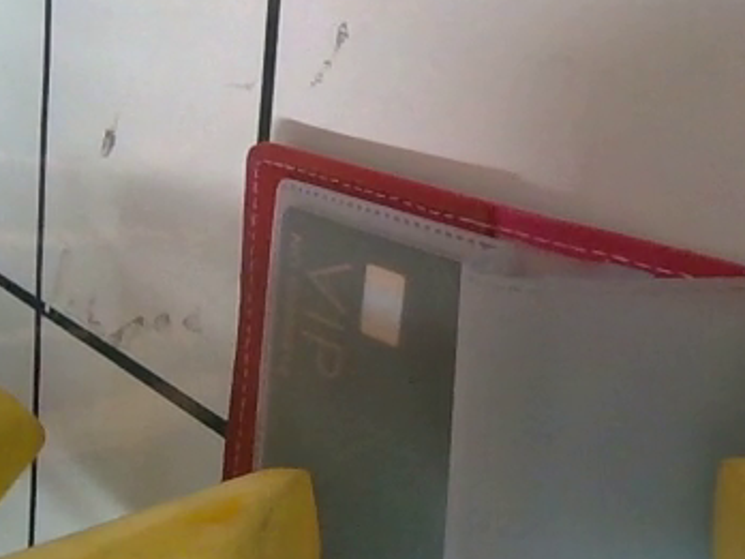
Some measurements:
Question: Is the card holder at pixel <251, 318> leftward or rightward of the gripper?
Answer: left

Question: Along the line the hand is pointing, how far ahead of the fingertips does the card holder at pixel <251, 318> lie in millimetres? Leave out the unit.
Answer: 64

